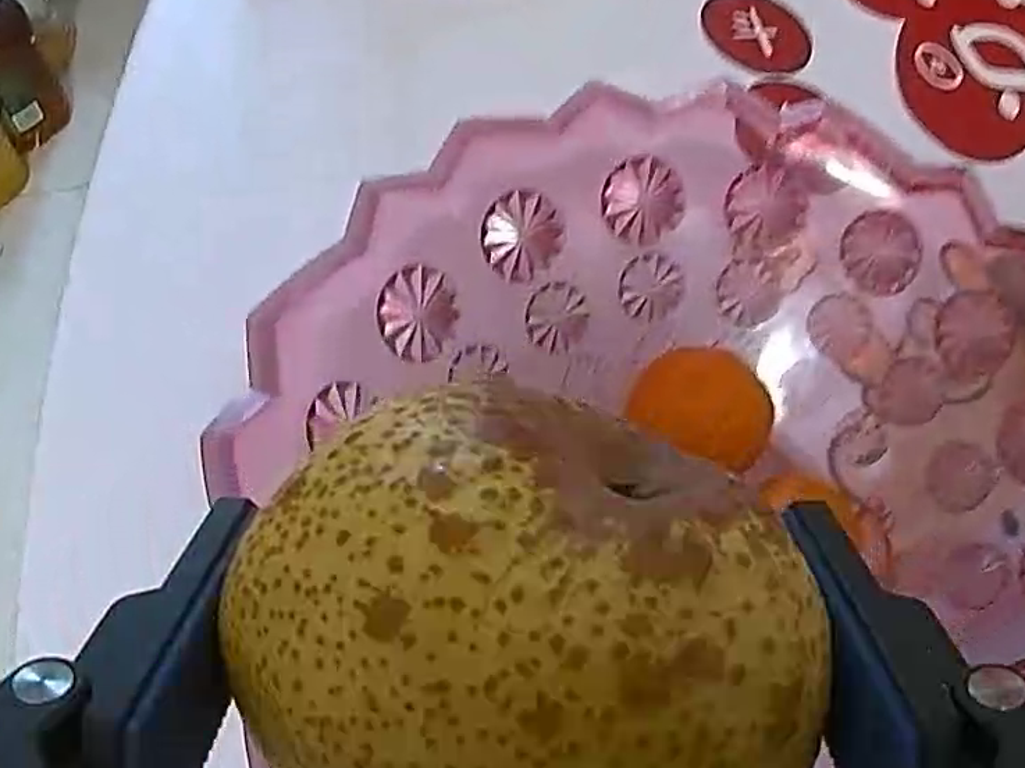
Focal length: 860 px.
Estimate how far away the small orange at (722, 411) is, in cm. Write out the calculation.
True size: about 4.4 cm
Edges: (645, 368), (769, 437)
Size in the image = sqrt((769 - 645)^2 + (437 - 368)^2) = 142 px
Distance = focal length * true size / size in the image = 860 * 4.4 / 142 = 26.6 cm
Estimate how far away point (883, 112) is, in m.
0.367
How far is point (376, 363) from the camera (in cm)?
24.6
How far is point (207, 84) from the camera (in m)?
0.370
